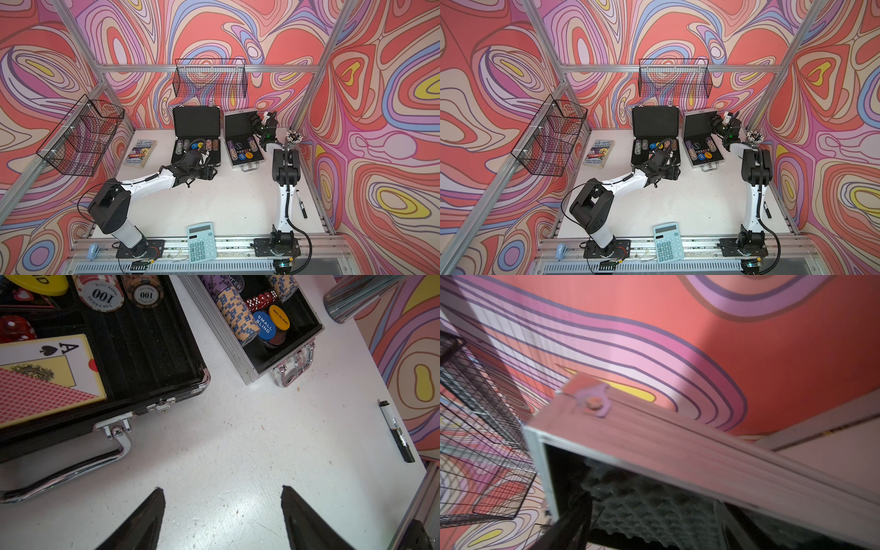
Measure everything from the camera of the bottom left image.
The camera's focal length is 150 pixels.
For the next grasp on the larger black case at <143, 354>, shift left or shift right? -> left
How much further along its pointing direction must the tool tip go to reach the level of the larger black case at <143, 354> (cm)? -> 13
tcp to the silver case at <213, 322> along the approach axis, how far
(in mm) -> 195
